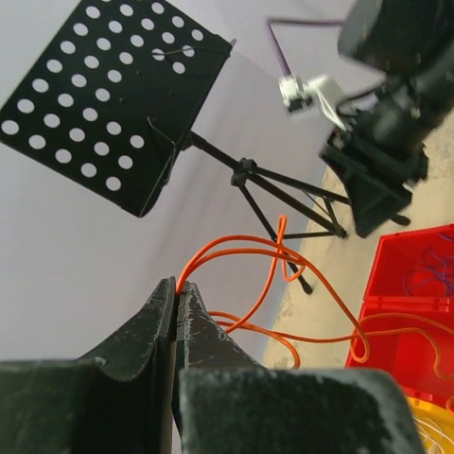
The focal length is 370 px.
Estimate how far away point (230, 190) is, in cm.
96.5
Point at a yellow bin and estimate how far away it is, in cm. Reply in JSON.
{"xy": [440, 427], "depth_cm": 3.1}
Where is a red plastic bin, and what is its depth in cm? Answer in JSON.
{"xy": [402, 279], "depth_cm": 60.5}
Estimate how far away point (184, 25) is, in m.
0.691
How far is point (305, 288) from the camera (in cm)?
83.2
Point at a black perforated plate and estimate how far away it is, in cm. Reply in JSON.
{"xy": [103, 111], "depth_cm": 60.4}
